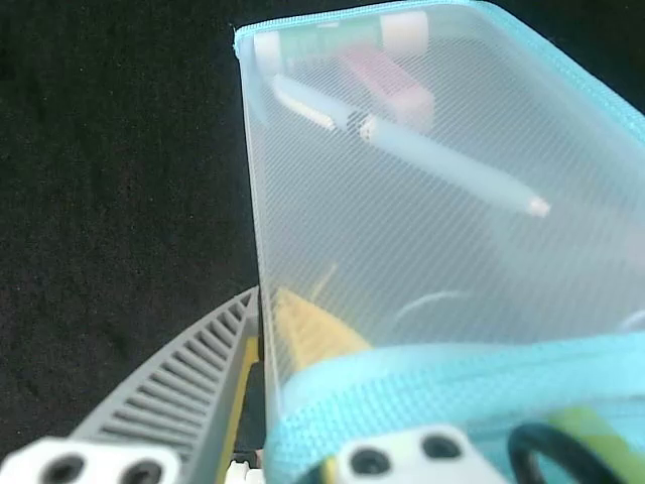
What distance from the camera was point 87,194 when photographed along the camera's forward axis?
0.23 meters

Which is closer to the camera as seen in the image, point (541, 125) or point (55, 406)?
point (541, 125)

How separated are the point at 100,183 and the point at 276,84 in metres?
0.10

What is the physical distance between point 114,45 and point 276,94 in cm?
7.8

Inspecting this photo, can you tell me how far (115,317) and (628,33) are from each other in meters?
0.30

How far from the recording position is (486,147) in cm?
19.3

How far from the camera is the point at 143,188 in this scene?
0.766ft

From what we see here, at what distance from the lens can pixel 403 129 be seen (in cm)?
20.3

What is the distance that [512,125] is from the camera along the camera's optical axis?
19.7 cm

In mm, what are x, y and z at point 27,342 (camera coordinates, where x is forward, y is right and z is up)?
(259, -160, -60)

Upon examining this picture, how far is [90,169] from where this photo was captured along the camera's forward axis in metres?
0.23

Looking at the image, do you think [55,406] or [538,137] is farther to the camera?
[55,406]

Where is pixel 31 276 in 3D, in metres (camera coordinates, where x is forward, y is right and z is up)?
(0.247, -0.151, -0.022)

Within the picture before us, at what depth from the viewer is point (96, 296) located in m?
0.25

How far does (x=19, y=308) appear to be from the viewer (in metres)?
0.25

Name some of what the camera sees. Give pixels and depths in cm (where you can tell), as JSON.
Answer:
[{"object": "pouch", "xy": [333, 261]}, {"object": "pink eraser", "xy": [383, 75], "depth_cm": 21.6}, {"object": "blue pen", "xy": [454, 167]}]

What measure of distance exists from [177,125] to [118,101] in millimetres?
30
